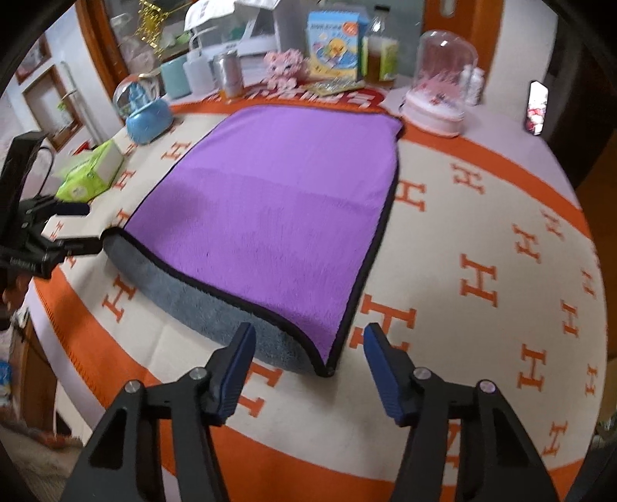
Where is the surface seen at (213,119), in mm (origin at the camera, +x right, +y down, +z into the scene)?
(-175, -267, 345)

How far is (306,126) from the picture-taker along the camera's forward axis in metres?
0.292

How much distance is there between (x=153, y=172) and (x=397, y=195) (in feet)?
1.151

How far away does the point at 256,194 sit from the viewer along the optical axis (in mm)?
239

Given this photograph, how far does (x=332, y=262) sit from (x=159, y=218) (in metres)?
0.208

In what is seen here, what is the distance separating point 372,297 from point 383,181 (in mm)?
129

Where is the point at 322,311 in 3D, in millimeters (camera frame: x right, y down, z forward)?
(11, 36, 180)

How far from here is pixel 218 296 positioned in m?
0.183

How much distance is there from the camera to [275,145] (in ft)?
0.906

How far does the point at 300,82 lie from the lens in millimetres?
395

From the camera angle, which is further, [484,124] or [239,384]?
[484,124]

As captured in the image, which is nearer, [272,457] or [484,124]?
[272,457]

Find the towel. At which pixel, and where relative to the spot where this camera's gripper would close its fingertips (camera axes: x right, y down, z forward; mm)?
(276,207), offset (-33, -94, 99)

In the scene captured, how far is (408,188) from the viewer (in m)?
0.237

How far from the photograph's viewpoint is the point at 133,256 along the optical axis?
0.641 ft

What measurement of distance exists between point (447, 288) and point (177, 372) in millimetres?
246

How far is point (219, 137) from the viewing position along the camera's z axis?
0.979 feet

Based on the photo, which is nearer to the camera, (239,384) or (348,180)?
(239,384)
